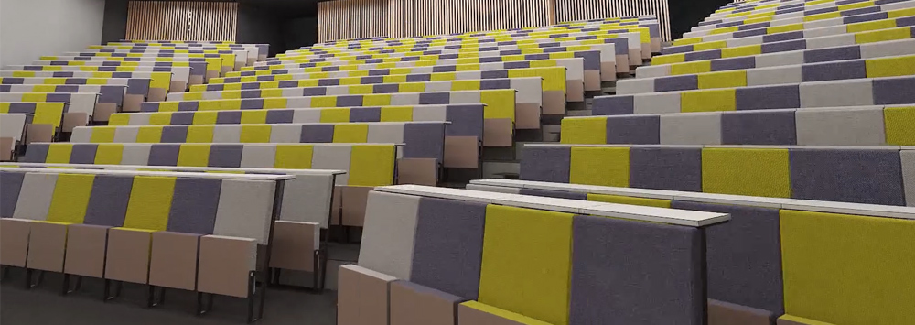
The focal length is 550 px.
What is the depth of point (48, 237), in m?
4.07
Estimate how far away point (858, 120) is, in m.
3.38
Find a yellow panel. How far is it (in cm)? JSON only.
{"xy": [746, 172], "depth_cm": 315.3}
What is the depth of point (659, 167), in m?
3.46
